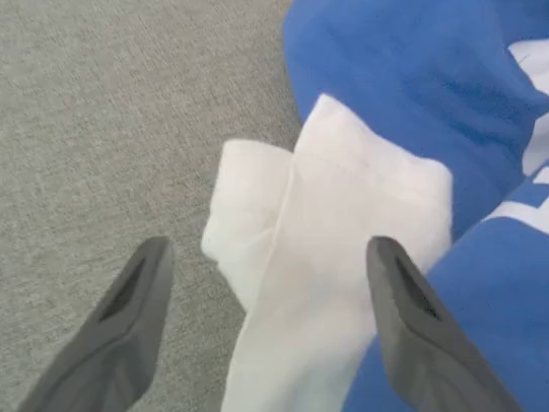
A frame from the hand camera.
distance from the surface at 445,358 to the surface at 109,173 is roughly 135 millimetres
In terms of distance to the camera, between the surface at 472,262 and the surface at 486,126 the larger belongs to the surface at 486,126.
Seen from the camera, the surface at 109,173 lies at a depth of 175 millimetres.
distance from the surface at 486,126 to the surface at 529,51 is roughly 32 millimetres
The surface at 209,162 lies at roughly 180 millimetres from the camera.
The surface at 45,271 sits 155 millimetres from the camera.
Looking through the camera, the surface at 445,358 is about 74 millimetres away.
